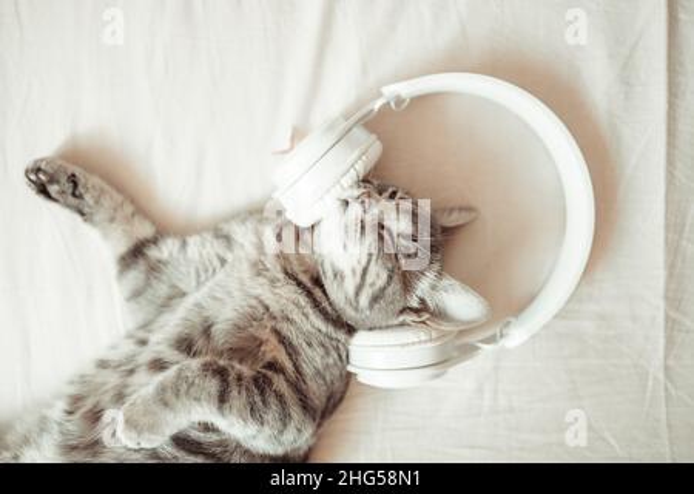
Q: Could you work out the distance between the white headphone seen at x=363, y=150 and the headphone ear cup seen at x=330, y=176? Round it. Write numbers in words.
A: three centimetres
Q: Determine the distance from the spot at pixel x=278, y=352 to the spot at pixel x=366, y=306. Round it. Write numbers in words.
A: seven centimetres
Q: What is the depth value of the white headphone? Round it. Write numbers in words.
A: forty-eight centimetres
Q: How far is the spot at pixel x=366, y=306 from me, looking through this camera? Round it. Write numbers in words.
A: forty-nine centimetres
Q: the depth at the headphone ear cup seen at x=330, y=176? Round it. Write numbers in words.
A: forty-seven centimetres
Q: Guess how far the spot at pixel x=242, y=375 is from the lens. Round it. Write numbers in words.
A: forty-nine centimetres
Q: Please report the distance between the lens and the spot at pixel x=13, y=94. Round it. Write numbers in words.
A: fifty-three centimetres
Q: Estimate how far from the lens the spot at pixel x=278, y=352 is. Round it. Write numbers in words.
A: fifty-one centimetres
